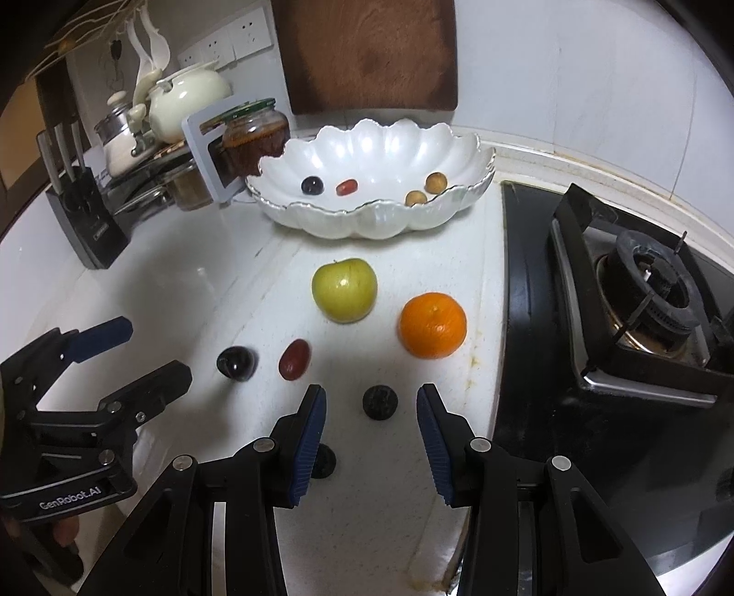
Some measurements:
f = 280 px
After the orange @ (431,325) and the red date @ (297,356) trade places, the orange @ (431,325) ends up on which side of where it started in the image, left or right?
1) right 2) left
2
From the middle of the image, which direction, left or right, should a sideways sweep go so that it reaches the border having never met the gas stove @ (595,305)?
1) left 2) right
1
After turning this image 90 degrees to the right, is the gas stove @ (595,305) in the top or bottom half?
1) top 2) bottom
2
